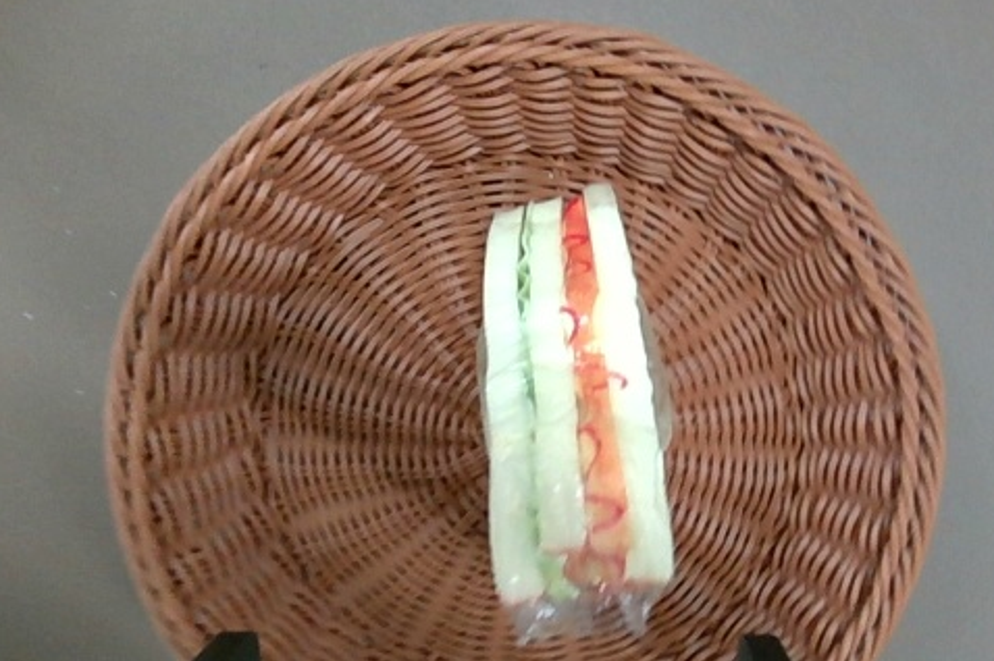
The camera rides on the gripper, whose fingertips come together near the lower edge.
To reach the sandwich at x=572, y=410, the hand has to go right.
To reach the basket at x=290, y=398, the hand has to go left.
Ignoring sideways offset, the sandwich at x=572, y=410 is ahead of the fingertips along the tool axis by 6.2 cm.
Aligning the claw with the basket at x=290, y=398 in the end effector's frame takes 9.6 cm left and 2.2 cm up.
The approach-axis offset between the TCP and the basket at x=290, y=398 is 16.3 cm.
